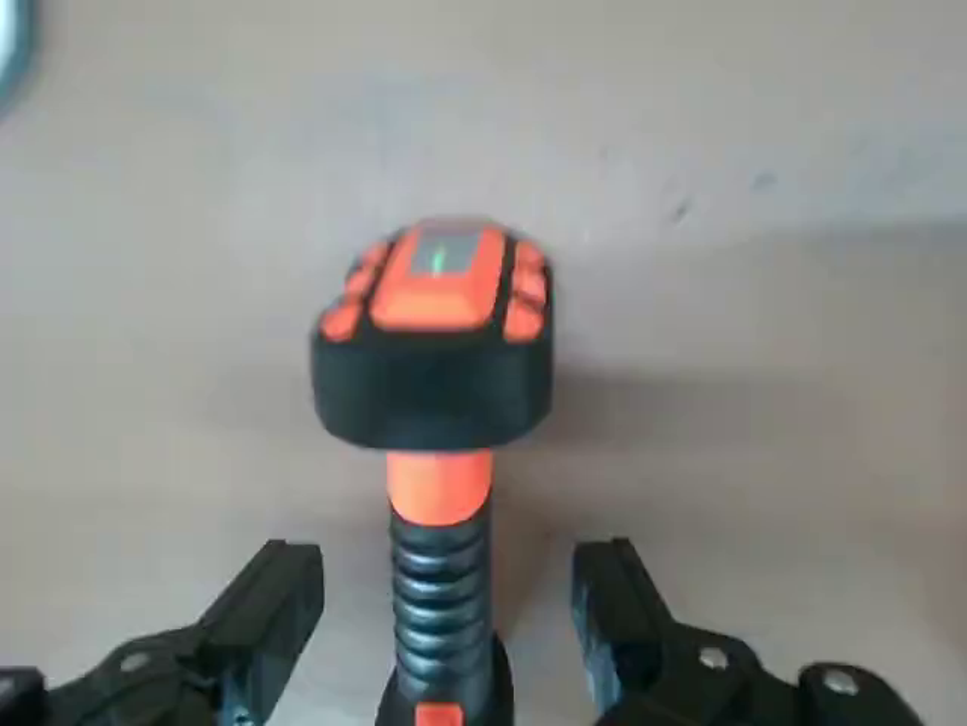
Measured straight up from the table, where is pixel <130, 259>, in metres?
0.000 meters
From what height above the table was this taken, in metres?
0.237 meters
